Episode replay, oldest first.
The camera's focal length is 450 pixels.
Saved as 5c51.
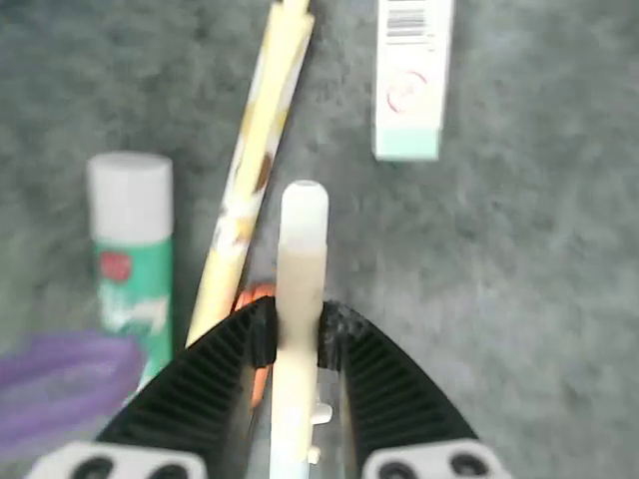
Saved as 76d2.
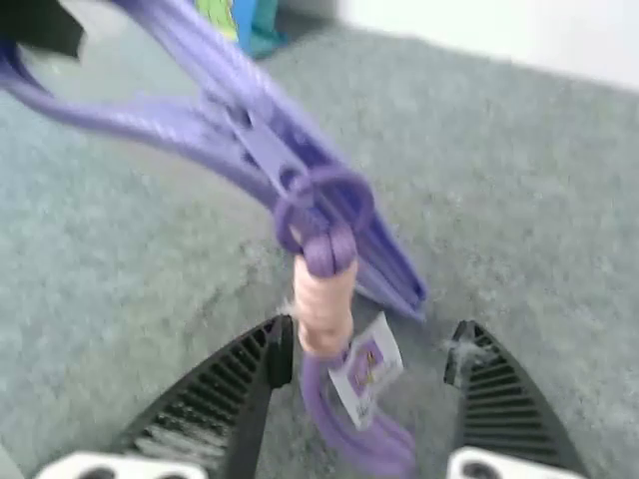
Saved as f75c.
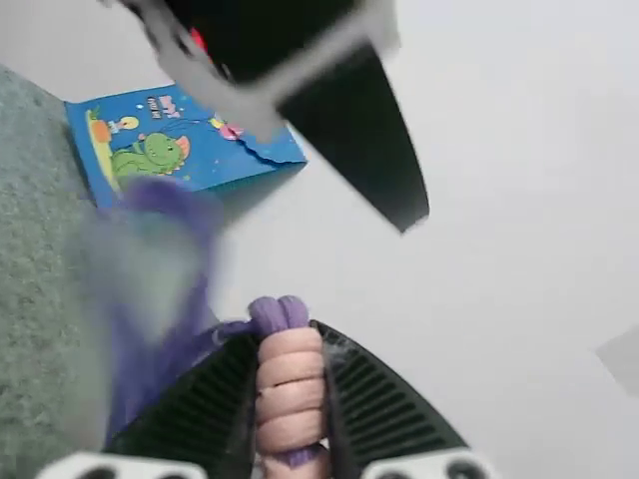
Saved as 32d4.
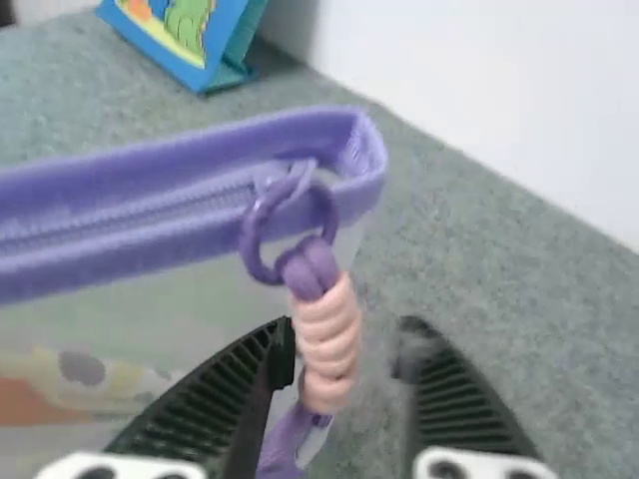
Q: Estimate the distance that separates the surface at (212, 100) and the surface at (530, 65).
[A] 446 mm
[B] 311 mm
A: B
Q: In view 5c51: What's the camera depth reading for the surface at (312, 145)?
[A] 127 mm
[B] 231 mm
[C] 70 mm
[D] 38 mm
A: A
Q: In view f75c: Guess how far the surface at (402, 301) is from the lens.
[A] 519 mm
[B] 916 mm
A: A
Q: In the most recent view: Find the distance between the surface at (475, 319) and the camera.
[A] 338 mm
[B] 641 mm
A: A
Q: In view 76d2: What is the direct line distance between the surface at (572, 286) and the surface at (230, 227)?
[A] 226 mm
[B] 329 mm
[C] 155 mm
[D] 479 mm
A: A
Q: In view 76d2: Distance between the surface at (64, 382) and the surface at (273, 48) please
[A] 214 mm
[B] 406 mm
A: B
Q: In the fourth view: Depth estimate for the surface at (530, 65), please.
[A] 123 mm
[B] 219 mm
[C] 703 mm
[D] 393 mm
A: D
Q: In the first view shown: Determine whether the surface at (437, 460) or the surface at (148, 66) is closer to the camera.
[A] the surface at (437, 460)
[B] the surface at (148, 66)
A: A
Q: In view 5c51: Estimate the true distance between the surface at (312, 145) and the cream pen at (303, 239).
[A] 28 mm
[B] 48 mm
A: A
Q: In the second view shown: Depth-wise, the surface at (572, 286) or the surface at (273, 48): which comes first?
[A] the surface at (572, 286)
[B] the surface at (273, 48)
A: A
